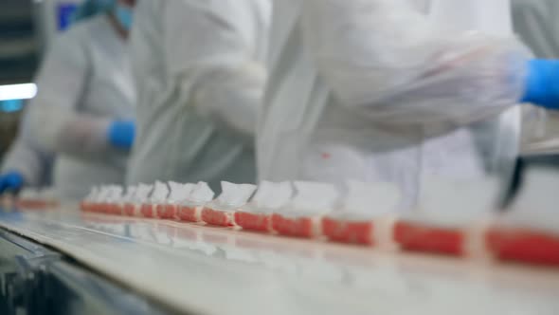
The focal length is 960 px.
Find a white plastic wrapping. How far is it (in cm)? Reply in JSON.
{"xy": [368, 200], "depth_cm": 104.6}
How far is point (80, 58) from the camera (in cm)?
261.1
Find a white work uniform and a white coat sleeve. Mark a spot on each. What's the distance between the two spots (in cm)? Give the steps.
White work uniform: pixel (82, 105), depth ≈ 268.1 cm
White coat sleeve: pixel (65, 101), depth ≈ 260.8 cm
Offset across the image ≈ 3.2 cm
Depth offset = 268.1 − 260.8 = 7.3 cm
Straight-line distance = √(offset across the image² + depth offset²) = √(3.2² + 7.3²) = 8.0 cm
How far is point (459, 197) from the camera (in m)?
0.95
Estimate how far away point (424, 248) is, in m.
0.98
